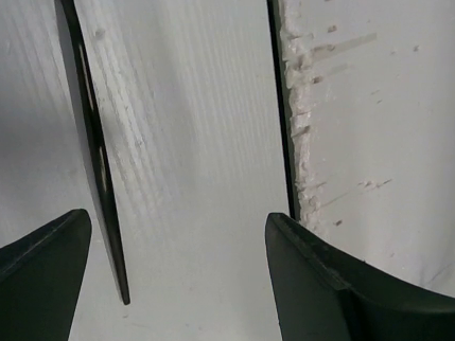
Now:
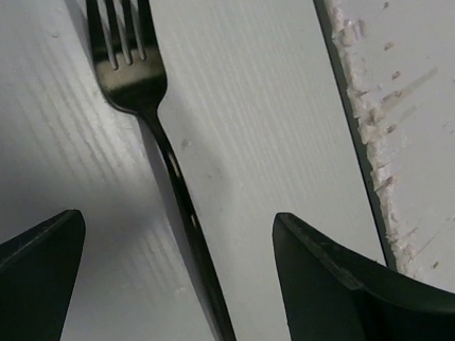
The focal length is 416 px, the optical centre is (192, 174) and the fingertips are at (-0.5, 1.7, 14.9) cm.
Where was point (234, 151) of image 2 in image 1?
[148, 56]
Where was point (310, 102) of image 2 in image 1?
[237, 30]
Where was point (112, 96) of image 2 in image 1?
out of view
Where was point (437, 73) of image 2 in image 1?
[375, 39]
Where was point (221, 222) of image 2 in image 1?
[123, 120]
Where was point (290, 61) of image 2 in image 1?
out of view
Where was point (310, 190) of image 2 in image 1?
[223, 116]
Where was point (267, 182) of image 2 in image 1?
[179, 96]
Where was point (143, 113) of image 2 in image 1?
out of view
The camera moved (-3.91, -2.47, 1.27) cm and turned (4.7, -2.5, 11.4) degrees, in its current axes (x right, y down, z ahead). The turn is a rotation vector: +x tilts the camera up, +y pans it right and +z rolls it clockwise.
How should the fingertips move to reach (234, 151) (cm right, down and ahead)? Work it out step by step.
In image 1: (148, 56)
Lens distortion: small
Without the rotation = (148, 56) rotated by (-4.7, 2.5, -11.4) degrees = (148, 101)
Shift in x = 148 - 234 = -86 px
Pixels from centre = 148 - 192 = -44 px
Depth = (focal length * move right - pixels from centre * move ahead) / shift = (416 * (-3.91) - (-44) * 1.27) / (-86) = (-1626.56 - (-55.88)) / (-86) = -1570.68 / (-86) = 18.3 cm
Right of the camera = (x - centre x) * depth / focal length = (234 - 192) * 18.3 / 416 = 1.8 cm
Down from the camera = (y - centre y) * depth / focal length = (151 - 174) * 18.3 / 416 = -1.0 cm
Offset = (right, down, depth) - fingertips = (1.8, -1.0, 18.3) - (-0.5, 1.7, 14.9) = (2.3, -2.7, 3.4) cm
Is that point where the fingertips would close? no
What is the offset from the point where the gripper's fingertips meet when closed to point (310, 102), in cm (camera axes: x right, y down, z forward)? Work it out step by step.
In image 1: (237, 30)
Lens distortion: small
Without the rotation = (237, 30) rotated by (-4.7, 2.5, -11.4) degrees = (229, 59)
Shift in x = 229 - 310 = -81 px
Pixels from centre = 229 - 192 = 37 px
Depth = (focal length * move right - pixels from centre * move ahead) / shift = (416 * (-3.91) - 37 * 1.27) / (-81) = (-1626.56 - 46.99) / (-81) = -1673.55 / (-81) = 20.7 cm
Right of the camera = (x - centre x) * depth / focal length = (310 - 192) * 20.7 / 416 = 5.9 cm
Down from the camera = (y - centre y) * depth / focal length = (102 - 174) * 20.7 / 416 = -3.6 cm
Offset = (right, down, depth) - fingertips = (5.9, -3.6, 20.7) - (-0.5, 1.7, 14.9) = (6.4, -5.3, 5.8) cm
Is that point where the fingertips would close? no
